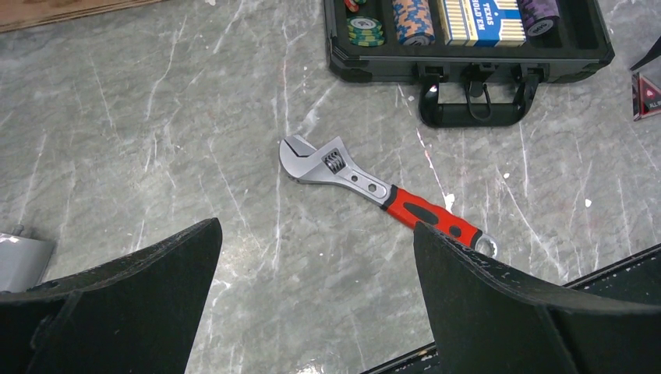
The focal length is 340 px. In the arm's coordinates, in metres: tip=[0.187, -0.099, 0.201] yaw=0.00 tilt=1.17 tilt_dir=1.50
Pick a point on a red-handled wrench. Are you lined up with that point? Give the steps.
Red-handled wrench: pixel (324, 165)
Going straight down, the gripper lands at: (291, 259)
Offset right in the image: about 0.029 m
Offset up in the image: about 0.094 m
Image right, in the arm's axes = (cos(yaw), sin(yaw)) = (cos(0.00), sin(0.00)) = (1.000, 0.000)
Image up, in the arm's axes = (-sin(yaw), cos(yaw)) = (0.000, 1.000)
Move = offset right * image right + offset up * image up = 0.029 * (1.000, 0.000) + 0.094 * (0.000, 1.000) = (0.029, 0.094) m
Goal = tip + move = (0.187, -0.099) + (0.029, 0.094) = (0.216, -0.005) m
Length of the move = sqrt(0.029^2 + 0.094^2) = 0.098 m
Lined up (within 0.02 m)? 0.098 >= 0.02, so no
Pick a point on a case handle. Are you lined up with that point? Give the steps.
Case handle: pixel (469, 114)
Going straight down, the gripper lands at: (291, 259)
Offset right in the image: about 0.189 m
Offset up in the image: about 0.160 m
Image right, in the arm's axes = (cos(yaw), sin(yaw)) = (cos(0.00), sin(0.00)) = (1.000, 0.000)
Image up, in the arm's axes = (-sin(yaw), cos(yaw)) = (0.000, 1.000)
Move = offset right * image right + offset up * image up = 0.189 * (1.000, 0.000) + 0.160 * (0.000, 1.000) = (0.189, 0.160) m
Goal = tip + move = (0.187, -0.099) + (0.189, 0.160) = (0.376, 0.061) m
Length of the move = sqrt(0.189^2 + 0.160^2) = 0.248 m
Lined up (within 0.02 m)? 0.248 >= 0.02, so no
